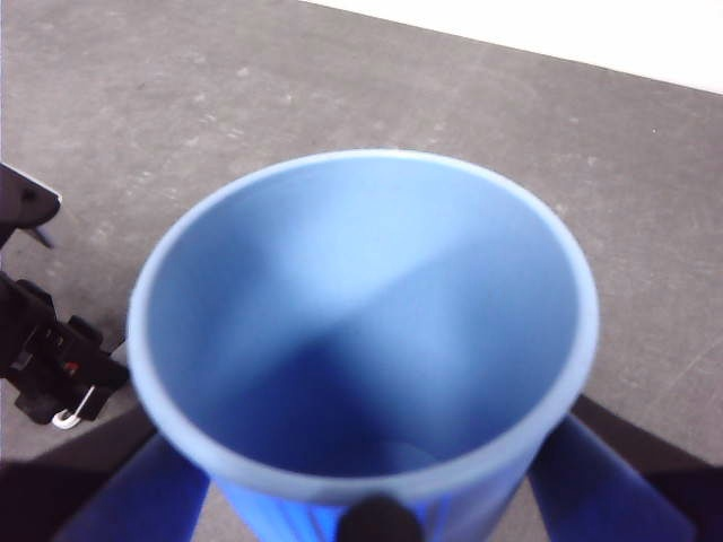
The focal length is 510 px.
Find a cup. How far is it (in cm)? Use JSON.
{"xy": [359, 324], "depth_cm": 13.4}
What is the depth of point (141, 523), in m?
0.086
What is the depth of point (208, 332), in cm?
10.3
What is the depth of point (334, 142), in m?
0.546
